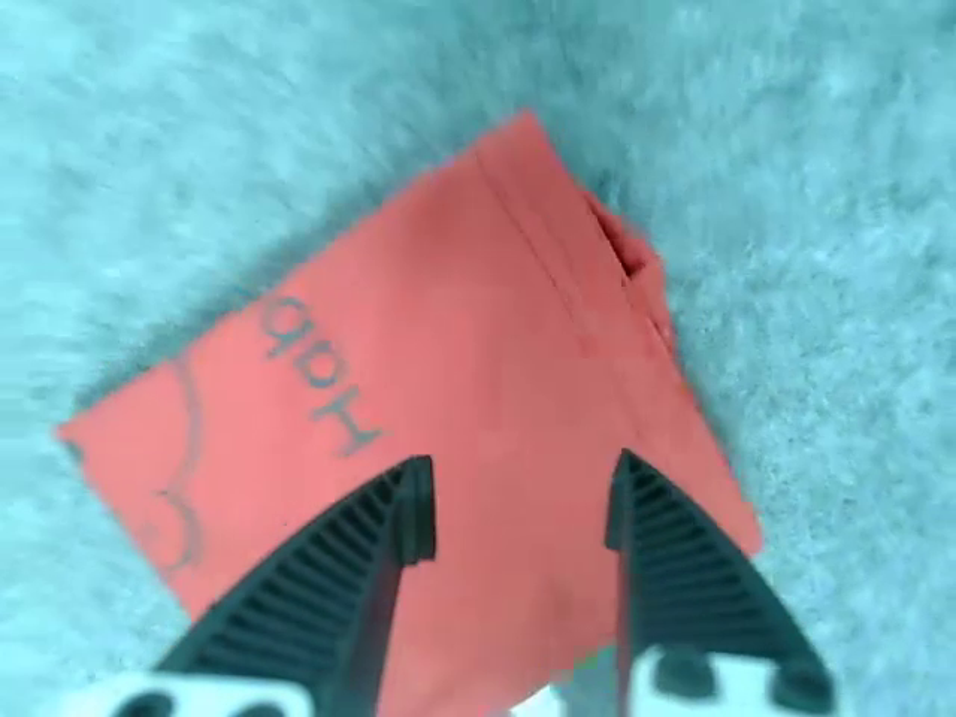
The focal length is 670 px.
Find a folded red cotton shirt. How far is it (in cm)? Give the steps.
Pixel: (493, 374)
Edges: (301, 266), (576, 660)
Size in the image = √((576 − 301)² + (660 − 266)²) = 480 px
True size ≈ 14.2 cm
Distance from the camera = focal length × true size / size in the image = 670 × 14.2 / 480 = 19.8 cm
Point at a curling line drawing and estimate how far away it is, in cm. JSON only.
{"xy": [171, 501], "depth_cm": 19.7}
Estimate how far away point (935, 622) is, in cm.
20.7
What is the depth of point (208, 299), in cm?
19.2
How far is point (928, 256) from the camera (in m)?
0.185
